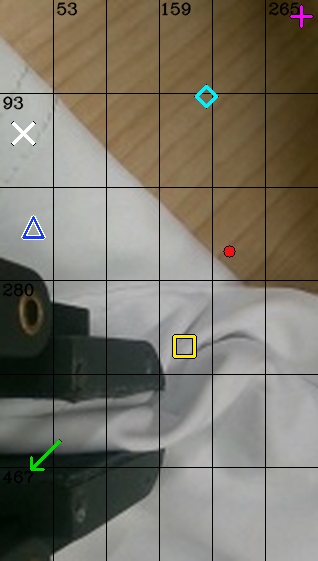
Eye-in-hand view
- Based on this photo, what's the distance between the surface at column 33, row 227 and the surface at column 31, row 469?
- approximately 44 millimeters
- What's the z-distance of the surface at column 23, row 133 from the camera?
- approximately 101 millimeters
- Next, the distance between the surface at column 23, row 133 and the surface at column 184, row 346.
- approximately 48 millimeters
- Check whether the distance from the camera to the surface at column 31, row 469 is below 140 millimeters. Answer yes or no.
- yes
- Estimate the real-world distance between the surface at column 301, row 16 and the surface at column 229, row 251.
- approximately 79 millimeters
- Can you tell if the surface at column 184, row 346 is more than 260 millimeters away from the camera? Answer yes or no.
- no
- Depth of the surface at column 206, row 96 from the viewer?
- approximately 149 millimeters
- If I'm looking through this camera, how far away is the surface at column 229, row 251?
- approximately 143 millimeters
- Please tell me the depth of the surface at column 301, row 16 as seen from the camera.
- approximately 173 millimeters
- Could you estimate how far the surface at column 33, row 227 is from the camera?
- approximately 99 millimeters
